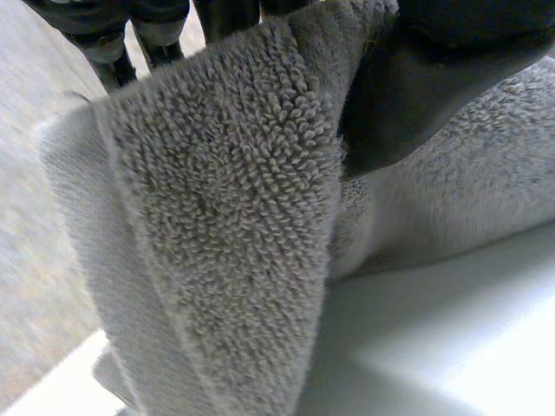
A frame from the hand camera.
**Question:** Is the point at (71, 387) at less than 30 in from the camera? Write 1 for yes and 0 for no.
**Answer:** 1

**Question:** Say the depth of the point at (86, 362). A rough figure will do.
**Answer:** The camera is separated from the point at (86, 362) by 18 in.

**Question:** Is the point at (12, 276) less than 34 in away from where the picture was taken? Write 1 for yes and 0 for no.
**Answer:** 1

**Question:** Estimate the camera's range to the point at (62, 372). A rough figure will do.
**Answer:** The point at (62, 372) sits 19 in from the camera.

**Question:** The point at (12, 276) from the point at (62, 372), distance? A rough figure will do.
**Answer:** Straight-line distance, the point at (12, 276) to the point at (62, 372): 6 in.

**Question:** Need depth of the point at (18, 314) from the camera. A rough figure will do.
**Answer:** In camera coordinates, the point at (18, 314) has a depth of 19 in.

